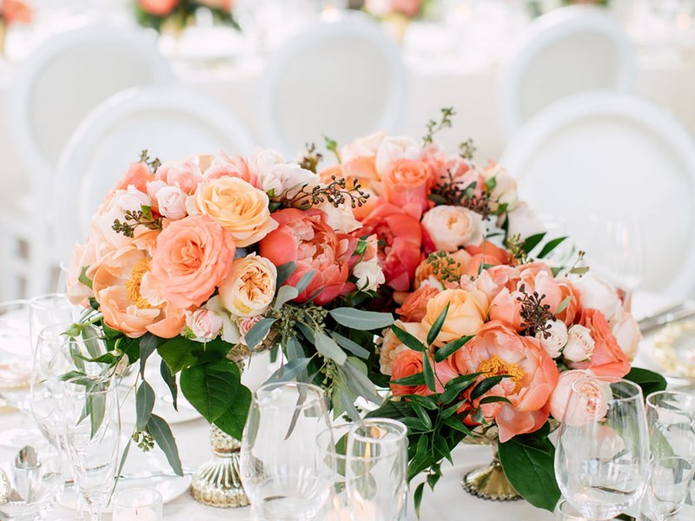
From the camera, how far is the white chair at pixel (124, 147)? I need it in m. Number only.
3.0
